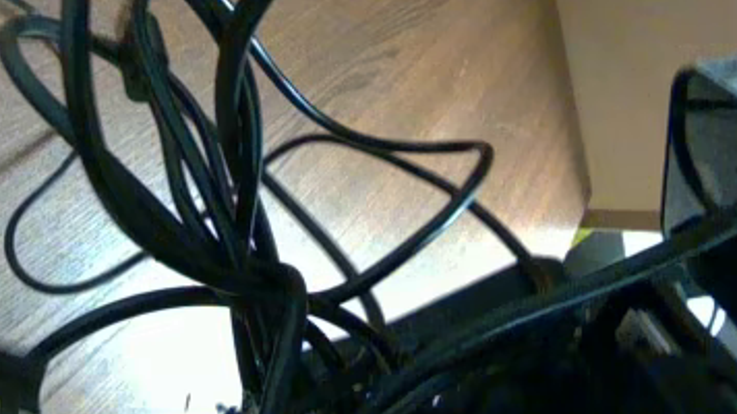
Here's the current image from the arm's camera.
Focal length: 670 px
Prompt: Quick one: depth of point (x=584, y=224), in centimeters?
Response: About 93.0 cm.

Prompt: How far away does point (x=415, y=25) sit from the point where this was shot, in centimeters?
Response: About 54.8 cm.

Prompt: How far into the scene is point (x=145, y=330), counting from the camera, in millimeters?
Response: About 325 mm.

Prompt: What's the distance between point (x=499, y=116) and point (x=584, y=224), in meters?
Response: About 0.308 m.

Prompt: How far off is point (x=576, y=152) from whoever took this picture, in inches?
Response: About 35.2 in.

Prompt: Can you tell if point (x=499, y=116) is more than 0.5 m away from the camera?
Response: Yep.

